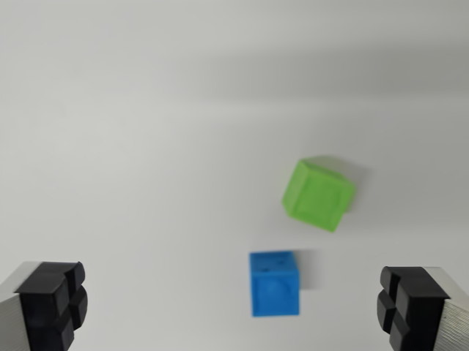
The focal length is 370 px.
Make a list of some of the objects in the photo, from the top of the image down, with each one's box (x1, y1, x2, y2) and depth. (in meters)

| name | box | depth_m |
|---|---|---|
| green cube | [282, 159, 355, 232] | 0.394 |
| blue cube | [250, 252, 300, 317] | 0.414 |

